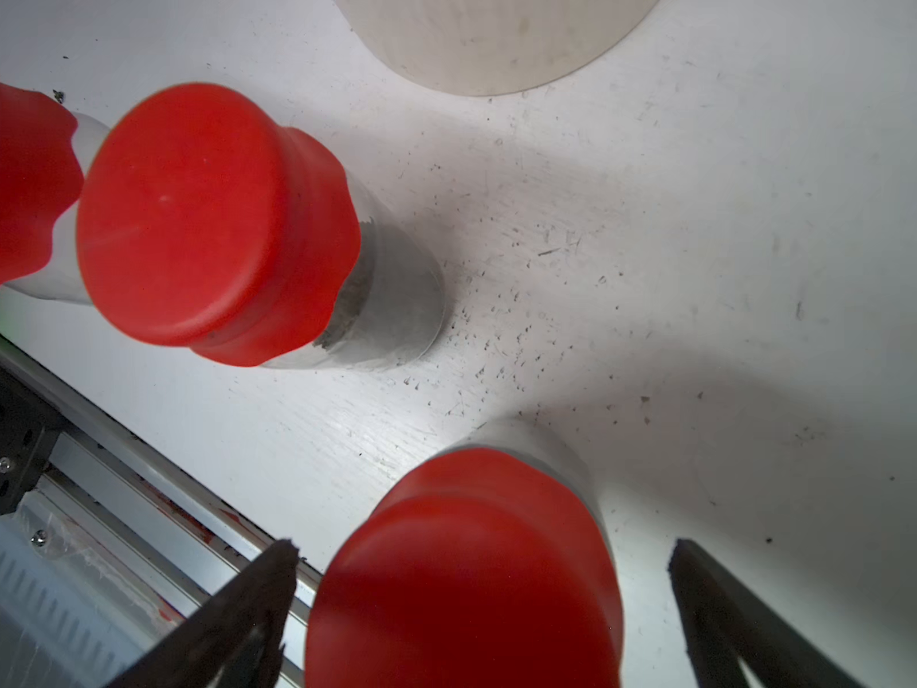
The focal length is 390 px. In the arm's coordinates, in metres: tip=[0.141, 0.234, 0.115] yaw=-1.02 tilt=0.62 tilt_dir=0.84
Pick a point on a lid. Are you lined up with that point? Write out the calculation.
Lid: at (220, 225)
Where the gripper would land if lowered straight down: (482, 560)
Gap right in the picture ≈ -0.060 m
Gap up in the picture ≈ 0.074 m
Picture right, in the arm's axes = (cos(yaw), sin(yaw)) = (cos(-1.02), sin(-1.02)) = (0.523, -0.852)
Picture up, in the arm's axes = (-sin(yaw), cos(yaw)) = (0.852, 0.523)
Move = gap right * picture right + gap up * picture up = -0.060 * (0.523, -0.852) + 0.074 * (0.852, 0.523) = (0.032, 0.090) m
Goal = tip + move = (0.141, 0.234) + (0.032, 0.090) = (0.173, 0.324) m
Length of the move = sqrt(0.032^2 + 0.090^2) = 0.096 m
Lined up (within 0.02 m)? 0.096 >= 0.02, so no
